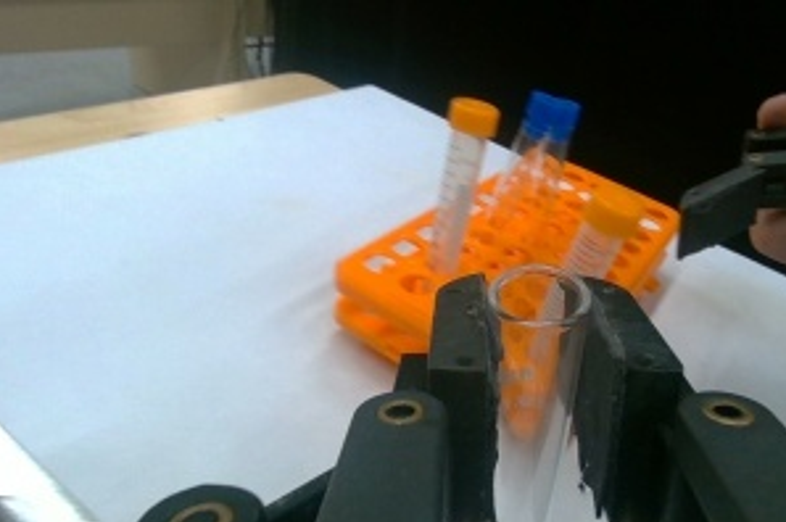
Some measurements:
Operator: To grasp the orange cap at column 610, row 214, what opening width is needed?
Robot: about 0.018 meters
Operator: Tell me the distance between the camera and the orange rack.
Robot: about 0.275 meters
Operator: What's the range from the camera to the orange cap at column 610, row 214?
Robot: about 0.206 meters
